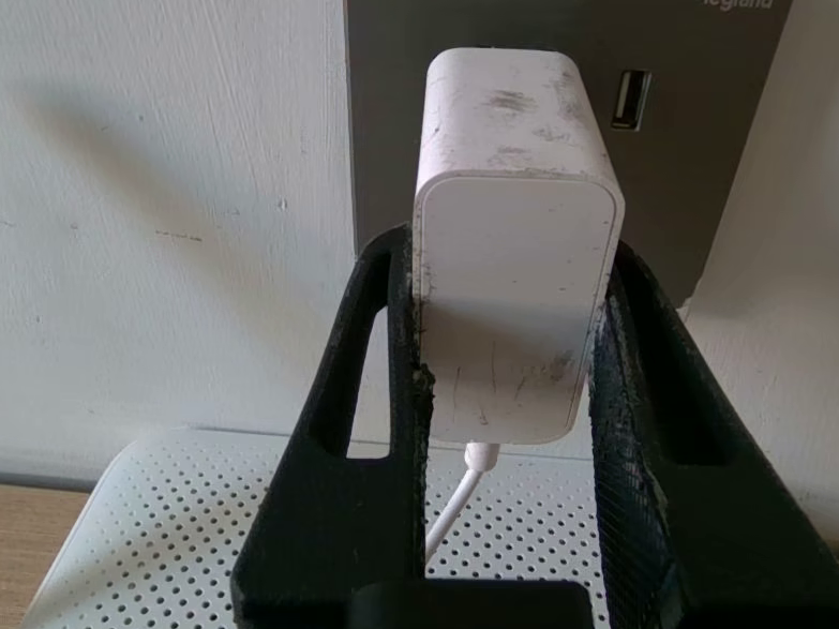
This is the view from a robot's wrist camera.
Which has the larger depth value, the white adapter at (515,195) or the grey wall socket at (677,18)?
The grey wall socket.
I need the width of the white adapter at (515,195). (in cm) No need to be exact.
3 cm.
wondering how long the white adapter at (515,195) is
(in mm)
71 mm.
